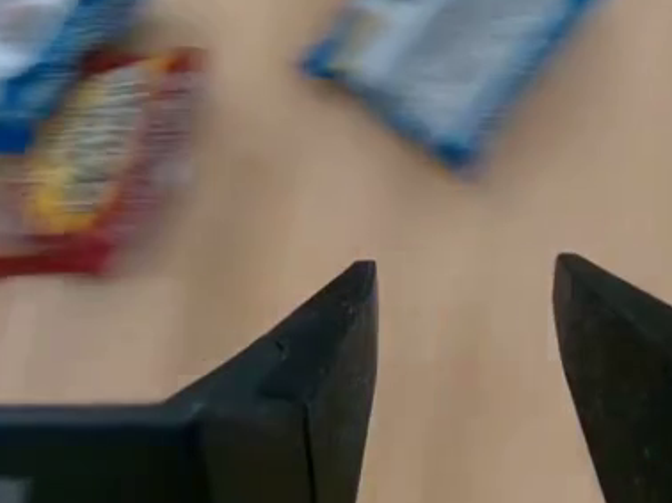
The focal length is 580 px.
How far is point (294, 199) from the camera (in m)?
0.31
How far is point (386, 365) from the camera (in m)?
0.29
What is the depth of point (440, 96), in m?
0.30
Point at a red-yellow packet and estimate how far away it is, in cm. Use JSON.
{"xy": [91, 185], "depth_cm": 26.1}
